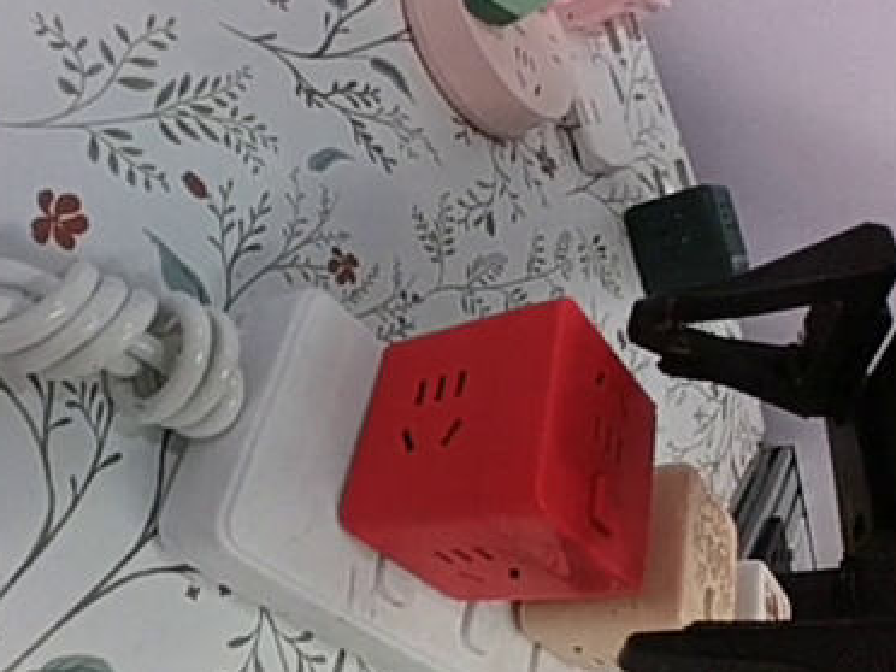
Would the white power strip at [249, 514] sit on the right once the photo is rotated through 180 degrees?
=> yes
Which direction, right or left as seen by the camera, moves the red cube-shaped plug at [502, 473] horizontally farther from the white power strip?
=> right
